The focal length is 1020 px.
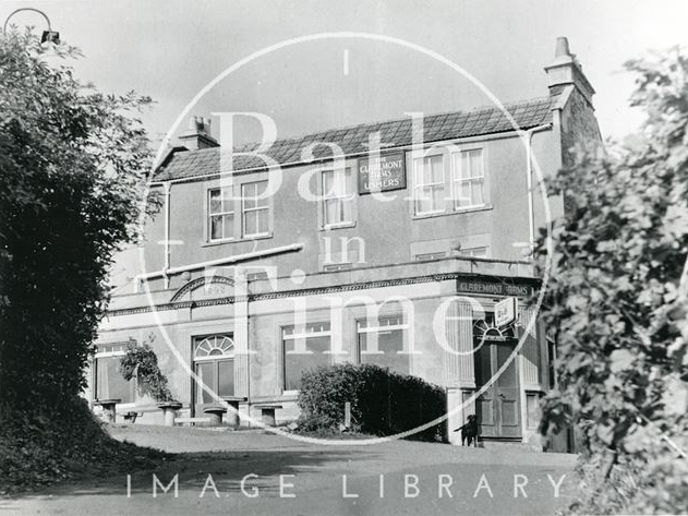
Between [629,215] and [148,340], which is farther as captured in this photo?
[148,340]

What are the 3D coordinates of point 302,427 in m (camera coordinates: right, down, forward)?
(-0.89, 3.63, 21.94)

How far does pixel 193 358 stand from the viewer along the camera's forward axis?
90.6 feet

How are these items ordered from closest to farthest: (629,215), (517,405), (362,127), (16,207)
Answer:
(629,215) < (16,207) < (517,405) < (362,127)

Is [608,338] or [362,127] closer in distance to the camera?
[608,338]

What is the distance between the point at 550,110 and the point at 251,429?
38.8 ft

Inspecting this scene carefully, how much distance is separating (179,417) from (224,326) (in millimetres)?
2658

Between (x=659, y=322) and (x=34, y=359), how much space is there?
1015 cm

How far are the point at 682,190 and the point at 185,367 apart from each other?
71.1ft

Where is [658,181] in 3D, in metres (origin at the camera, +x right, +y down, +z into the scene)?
(2.30, -0.56, 7.46)

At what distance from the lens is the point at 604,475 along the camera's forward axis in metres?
8.48

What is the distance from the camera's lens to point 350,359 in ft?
84.4

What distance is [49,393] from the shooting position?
590 inches

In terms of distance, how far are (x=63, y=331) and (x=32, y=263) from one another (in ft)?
3.87

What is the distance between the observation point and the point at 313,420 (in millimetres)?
21813

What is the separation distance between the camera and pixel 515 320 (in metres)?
24.7

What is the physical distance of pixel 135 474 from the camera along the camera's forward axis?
14.3 meters

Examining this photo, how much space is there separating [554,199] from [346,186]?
19.3 ft

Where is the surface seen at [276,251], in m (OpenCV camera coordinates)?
(-1.97, -0.19, 29.70)

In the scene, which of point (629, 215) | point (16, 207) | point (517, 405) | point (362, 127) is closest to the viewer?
point (629, 215)

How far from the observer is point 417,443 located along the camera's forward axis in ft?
69.3

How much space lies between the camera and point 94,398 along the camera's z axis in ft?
91.0

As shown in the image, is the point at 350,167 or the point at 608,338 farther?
the point at 350,167
